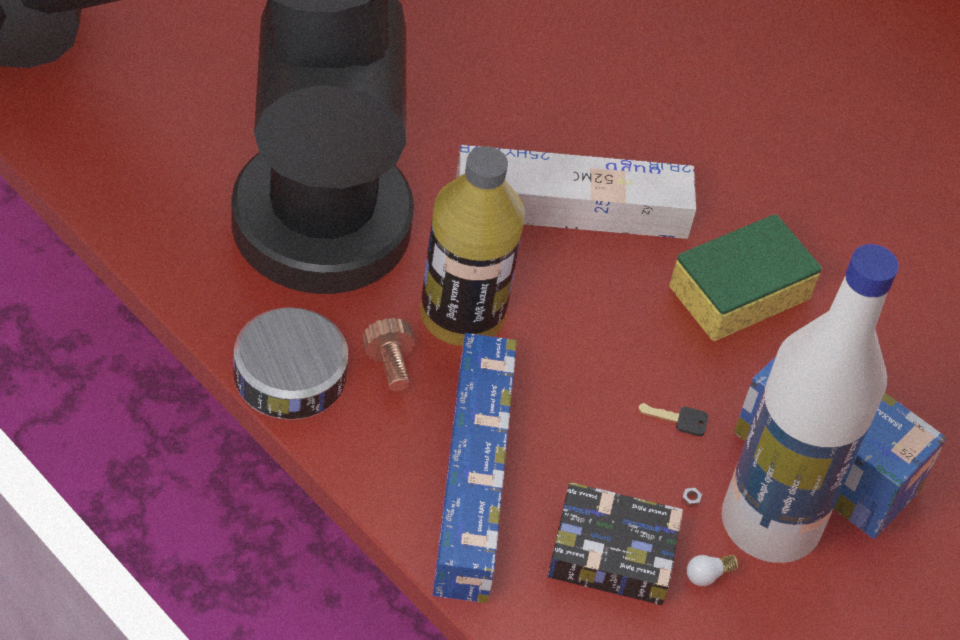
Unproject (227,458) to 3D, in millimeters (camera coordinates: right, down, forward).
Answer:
(-288, 158, 2394)

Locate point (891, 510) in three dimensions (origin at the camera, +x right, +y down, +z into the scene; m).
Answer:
(0.301, 0.140, 1.537)

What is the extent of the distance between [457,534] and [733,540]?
21.6 cm

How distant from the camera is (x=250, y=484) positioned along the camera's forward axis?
93.54 inches

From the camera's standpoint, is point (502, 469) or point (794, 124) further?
point (794, 124)

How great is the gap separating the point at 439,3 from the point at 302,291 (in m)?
0.355

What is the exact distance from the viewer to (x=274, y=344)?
1.565 m

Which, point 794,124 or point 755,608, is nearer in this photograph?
point 755,608

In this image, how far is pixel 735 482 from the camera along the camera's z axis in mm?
1516

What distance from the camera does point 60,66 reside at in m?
1.763

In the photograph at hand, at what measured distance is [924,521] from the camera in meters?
1.572

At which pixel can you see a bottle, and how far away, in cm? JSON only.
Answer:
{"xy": [812, 419], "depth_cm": 139.8}

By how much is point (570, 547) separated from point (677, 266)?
28.0 centimetres

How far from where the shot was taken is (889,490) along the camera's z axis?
4.957 ft

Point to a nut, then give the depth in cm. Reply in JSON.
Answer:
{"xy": [691, 493], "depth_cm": 156.2}

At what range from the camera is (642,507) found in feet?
4.986

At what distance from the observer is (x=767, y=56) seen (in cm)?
186.2

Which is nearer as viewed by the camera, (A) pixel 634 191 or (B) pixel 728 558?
(B) pixel 728 558

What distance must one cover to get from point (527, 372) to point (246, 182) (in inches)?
10.63
